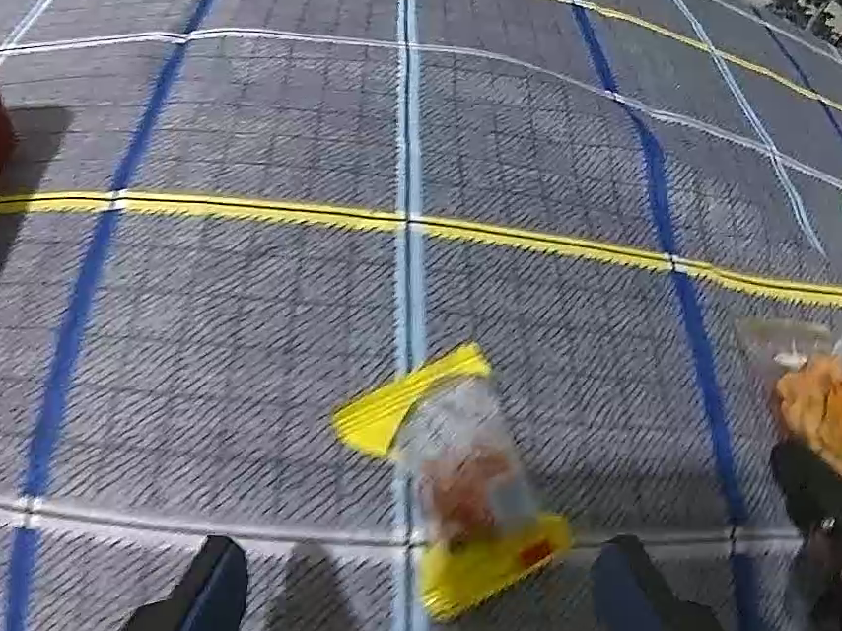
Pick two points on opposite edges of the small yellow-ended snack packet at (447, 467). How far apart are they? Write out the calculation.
True size ≈ 6.0 cm
Edge pixels: (401, 376), (507, 586)
Size in the image = √((507 − 401)² + (586 − 376)²) = 235 px
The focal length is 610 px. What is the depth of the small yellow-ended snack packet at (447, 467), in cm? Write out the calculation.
Distance = focal length × true size ÷ size in the image = 610 × 6.0 ÷ 235 = 15.6 cm
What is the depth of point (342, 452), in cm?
16.1
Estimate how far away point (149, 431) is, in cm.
15.2
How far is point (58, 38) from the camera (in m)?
0.221
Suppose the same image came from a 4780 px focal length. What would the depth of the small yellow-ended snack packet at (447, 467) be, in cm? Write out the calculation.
Distance = focal length × true size ÷ size in the image = 4780 × 6.0 ÷ 235 = 122.0 cm
